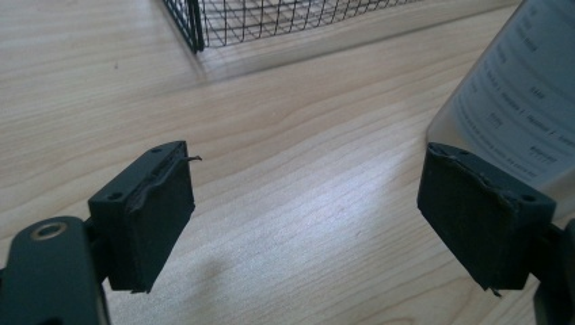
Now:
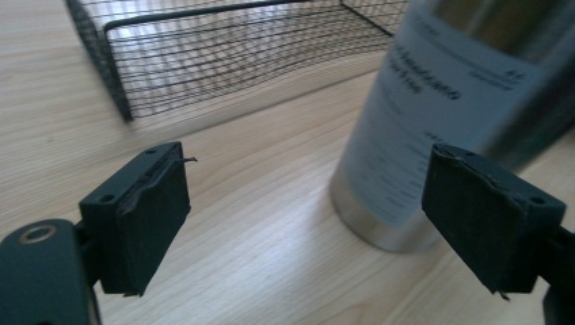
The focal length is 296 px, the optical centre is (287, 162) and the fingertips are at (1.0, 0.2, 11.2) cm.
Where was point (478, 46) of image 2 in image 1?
out of view
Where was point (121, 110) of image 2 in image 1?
[188, 41]
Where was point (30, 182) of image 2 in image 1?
[97, 107]
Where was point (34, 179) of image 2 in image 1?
[101, 105]
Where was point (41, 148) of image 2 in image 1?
[107, 74]
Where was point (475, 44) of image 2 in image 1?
out of view
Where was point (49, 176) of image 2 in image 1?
[116, 103]
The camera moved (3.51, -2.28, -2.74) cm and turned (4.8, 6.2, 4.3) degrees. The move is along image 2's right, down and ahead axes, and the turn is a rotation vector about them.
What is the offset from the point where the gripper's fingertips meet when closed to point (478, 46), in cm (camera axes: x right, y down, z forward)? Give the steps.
Same point in image 1: out of view, so can't triangulate
Depth by eye ~ 10.2 cm
Right of the camera ~ 6.7 cm
Down from the camera ~ -4.1 cm
From the fingertips = (right, down, depth) - fingertips = (6.7, -4.1, 10.2) - (1.0, 0.2, 11.2) = (5.7, -4.3, -1.0) cm
Between the fingers? no
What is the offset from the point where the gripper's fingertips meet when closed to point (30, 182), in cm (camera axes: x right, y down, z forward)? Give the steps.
Same point in image 1: (97, 107)
Lens distortion: small
With the camera's turn undone = (97, 107) rotated by (-4.8, -6.2, -4.3) degrees = (48, 146)
Disparity in y = 146 - 182 = -36 px
Pixels from centre = 146 - 162 = -16 px
Depth = (focal length * move down - pixels from centre * move ahead) / disparity = (296 * (-2.28) - (-16) * (-2.74)) / (-36) = (-674.88 - 43.84) / (-36) = -718.72 / (-36) = 20.0 cm
Right of the camera ~ -17.6 cm
Down from the camera ~ 1.3 cm
From the fingertips = (right, down, depth) - fingertips = (-17.6, 1.3, 20.0) - (1.0, 0.2, 11.2) = (-18.6, 1.1, 8.8) cm
Between the fingers? no
